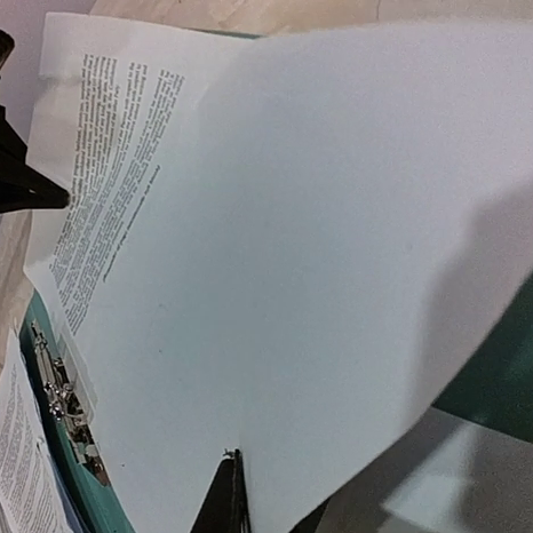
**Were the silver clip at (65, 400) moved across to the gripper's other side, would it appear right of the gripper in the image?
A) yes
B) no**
A)

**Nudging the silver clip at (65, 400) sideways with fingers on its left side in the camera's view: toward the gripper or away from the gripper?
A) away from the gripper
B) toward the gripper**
B)

